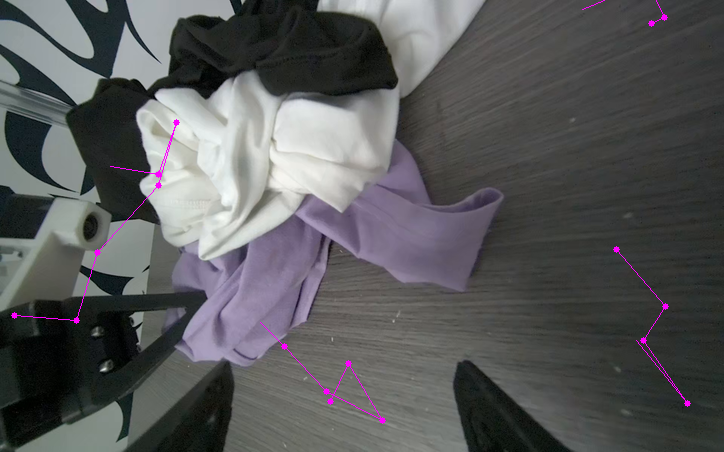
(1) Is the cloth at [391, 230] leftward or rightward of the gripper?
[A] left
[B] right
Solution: B
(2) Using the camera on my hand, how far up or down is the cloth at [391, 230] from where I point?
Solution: Up 1.4 centimeters.
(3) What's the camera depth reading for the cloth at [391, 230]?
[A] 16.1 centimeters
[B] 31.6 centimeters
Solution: A
